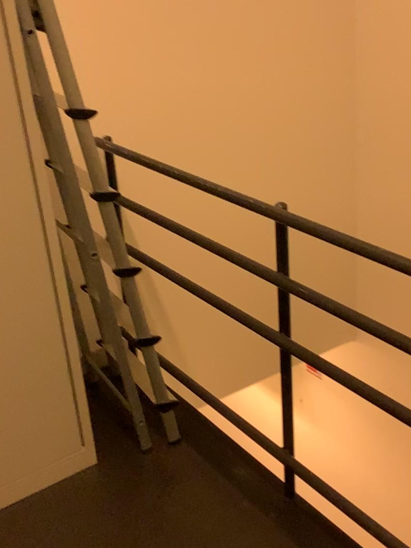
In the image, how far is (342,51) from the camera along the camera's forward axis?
3.23 meters

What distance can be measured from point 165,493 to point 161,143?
4.13ft

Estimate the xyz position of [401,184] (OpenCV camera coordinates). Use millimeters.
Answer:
(813, -373, 3222)

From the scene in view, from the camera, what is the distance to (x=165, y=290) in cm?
311

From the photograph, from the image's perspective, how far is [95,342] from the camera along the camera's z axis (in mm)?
2534

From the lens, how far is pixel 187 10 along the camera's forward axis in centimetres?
276

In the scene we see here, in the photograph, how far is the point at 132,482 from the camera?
2394 millimetres

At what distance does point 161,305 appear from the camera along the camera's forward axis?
317 cm

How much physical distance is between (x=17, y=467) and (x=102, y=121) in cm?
118

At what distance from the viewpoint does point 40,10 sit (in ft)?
6.42

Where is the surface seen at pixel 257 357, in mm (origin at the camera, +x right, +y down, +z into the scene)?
(238, 380, 3593)

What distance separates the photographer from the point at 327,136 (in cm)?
334

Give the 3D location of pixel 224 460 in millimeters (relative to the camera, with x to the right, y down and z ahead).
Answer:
(59, 576, 2449)

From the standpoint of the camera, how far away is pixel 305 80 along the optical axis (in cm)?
316

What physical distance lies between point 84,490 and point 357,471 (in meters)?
2.03
